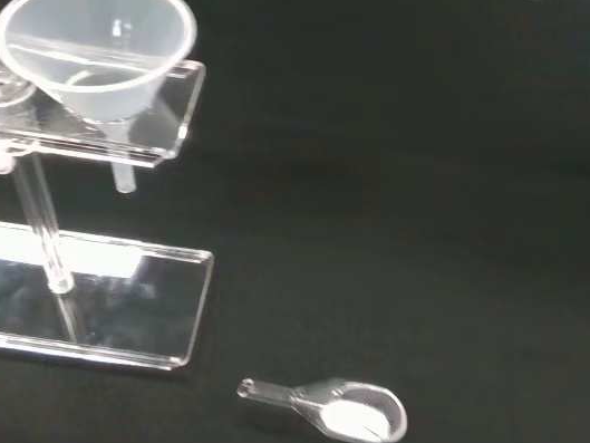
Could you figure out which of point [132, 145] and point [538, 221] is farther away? point [538, 221]
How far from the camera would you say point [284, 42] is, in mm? 707
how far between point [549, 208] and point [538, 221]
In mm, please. 21
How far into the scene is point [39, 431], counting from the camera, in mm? 418
